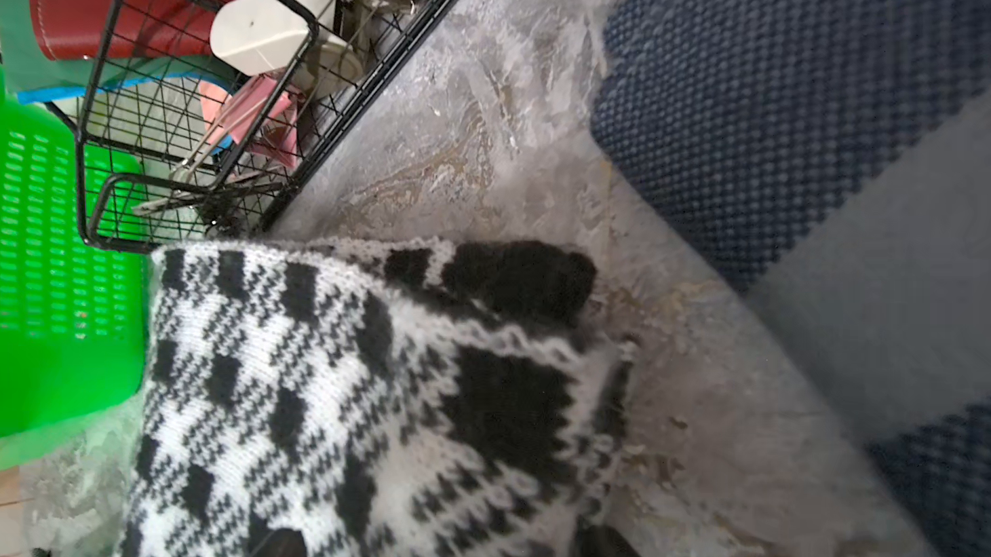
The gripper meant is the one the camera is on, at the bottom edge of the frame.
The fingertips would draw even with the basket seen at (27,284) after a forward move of 0.20 m.
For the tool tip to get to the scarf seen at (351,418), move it 0.03 m to the left, 0.01 m up and 0.03 m forward.
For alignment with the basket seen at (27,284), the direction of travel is left.
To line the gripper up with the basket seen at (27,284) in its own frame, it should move 0.27 m to the left and 0.04 m down.
